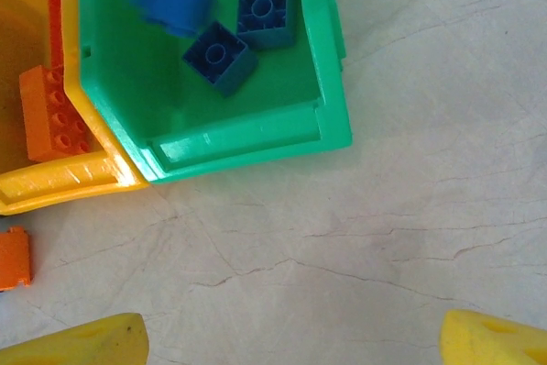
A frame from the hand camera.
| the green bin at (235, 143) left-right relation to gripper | left |
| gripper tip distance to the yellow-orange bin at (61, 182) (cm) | 19.1 |
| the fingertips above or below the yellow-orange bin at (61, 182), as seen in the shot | below |
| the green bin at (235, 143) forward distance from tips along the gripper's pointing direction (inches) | 4.5 |
